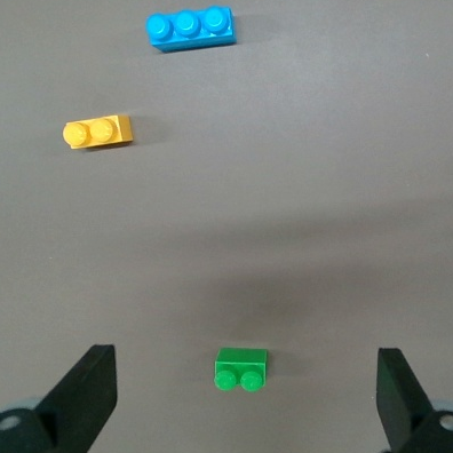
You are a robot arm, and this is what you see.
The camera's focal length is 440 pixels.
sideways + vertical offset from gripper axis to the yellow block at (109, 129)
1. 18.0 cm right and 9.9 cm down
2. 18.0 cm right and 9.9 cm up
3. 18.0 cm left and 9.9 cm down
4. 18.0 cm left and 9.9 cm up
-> 4.
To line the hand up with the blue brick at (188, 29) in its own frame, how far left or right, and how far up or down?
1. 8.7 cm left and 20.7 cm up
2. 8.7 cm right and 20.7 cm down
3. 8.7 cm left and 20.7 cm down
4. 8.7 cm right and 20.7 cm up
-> 1.
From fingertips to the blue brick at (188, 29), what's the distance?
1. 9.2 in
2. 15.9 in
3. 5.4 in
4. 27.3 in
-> 2.
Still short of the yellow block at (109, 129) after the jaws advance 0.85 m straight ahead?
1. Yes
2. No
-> 2.
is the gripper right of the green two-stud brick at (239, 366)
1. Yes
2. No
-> 1.
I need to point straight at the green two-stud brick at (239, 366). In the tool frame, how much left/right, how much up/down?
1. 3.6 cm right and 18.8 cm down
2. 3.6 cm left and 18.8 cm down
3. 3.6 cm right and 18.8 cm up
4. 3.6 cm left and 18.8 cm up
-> 2.
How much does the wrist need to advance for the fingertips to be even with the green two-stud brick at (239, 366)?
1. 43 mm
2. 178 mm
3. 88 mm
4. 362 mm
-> 4.
